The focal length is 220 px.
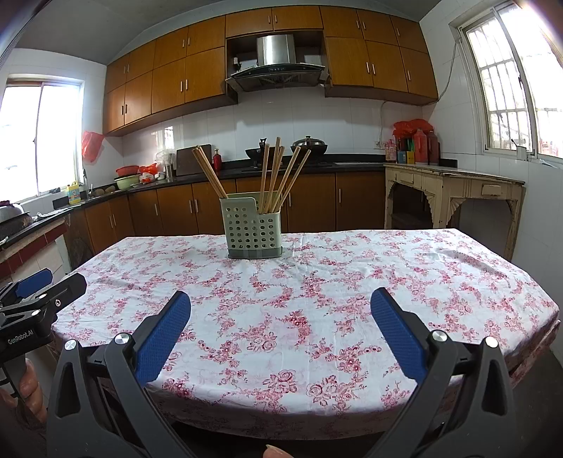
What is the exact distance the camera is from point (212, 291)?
1.215ft

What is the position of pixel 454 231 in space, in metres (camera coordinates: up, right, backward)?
(-0.008, 0.587, -0.566)

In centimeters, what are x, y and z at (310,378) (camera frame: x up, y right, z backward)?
(-16.4, 3.2, -19.5)

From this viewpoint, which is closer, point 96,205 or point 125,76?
point 96,205

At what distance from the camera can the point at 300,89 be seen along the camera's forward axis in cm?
185.4

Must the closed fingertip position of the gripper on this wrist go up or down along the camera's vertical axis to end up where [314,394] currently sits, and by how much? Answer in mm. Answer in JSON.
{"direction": "down", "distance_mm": 134}

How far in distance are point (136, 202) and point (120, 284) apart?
5.670 ft

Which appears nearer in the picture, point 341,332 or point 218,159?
point 341,332

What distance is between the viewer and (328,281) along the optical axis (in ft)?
1.253

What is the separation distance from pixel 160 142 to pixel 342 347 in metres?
2.643

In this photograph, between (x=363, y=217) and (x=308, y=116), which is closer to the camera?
(x=363, y=217)

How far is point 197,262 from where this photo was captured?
1.585 ft

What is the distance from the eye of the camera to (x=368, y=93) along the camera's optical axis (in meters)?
1.635

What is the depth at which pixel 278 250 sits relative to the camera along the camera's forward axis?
495mm

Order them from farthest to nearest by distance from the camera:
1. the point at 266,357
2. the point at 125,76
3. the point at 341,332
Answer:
1. the point at 125,76
2. the point at 341,332
3. the point at 266,357

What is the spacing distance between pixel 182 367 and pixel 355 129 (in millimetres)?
2261

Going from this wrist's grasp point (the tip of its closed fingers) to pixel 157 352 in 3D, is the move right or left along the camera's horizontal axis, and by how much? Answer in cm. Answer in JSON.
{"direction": "left", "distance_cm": 5.4}

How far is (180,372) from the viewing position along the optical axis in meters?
0.197

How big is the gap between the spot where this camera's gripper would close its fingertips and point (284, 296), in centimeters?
23.4

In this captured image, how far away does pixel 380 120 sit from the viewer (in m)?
1.878

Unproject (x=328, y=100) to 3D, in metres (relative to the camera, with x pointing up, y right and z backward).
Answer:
(1.283, 0.476, -1.869)

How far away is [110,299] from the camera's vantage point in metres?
0.321

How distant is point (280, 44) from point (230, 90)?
0.649 meters

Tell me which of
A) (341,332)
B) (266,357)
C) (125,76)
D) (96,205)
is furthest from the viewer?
(125,76)

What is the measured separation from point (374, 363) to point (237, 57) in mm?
2493

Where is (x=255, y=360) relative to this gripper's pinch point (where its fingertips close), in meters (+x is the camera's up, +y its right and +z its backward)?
(-0.121, -0.032, -0.096)

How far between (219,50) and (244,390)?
2.260 m
